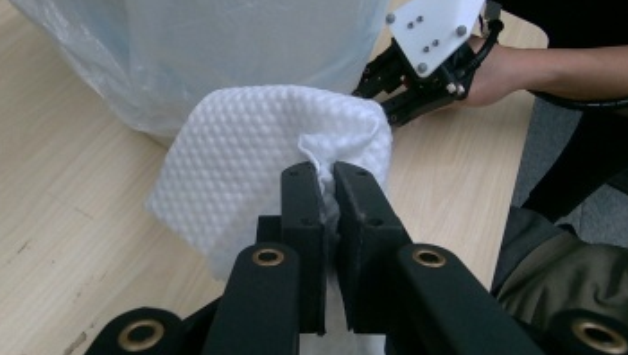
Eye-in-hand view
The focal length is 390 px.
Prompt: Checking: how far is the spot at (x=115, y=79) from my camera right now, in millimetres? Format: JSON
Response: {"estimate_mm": 217}

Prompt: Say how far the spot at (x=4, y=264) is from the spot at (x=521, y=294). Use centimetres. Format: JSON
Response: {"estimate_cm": 49.6}

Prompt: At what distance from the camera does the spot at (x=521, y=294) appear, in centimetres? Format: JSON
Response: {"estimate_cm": 45.1}

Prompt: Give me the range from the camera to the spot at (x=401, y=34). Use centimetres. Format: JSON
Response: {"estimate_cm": 27.9}

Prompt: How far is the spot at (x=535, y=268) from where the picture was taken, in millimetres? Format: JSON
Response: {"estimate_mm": 475}

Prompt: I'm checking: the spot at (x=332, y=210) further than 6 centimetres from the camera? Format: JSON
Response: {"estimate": true}

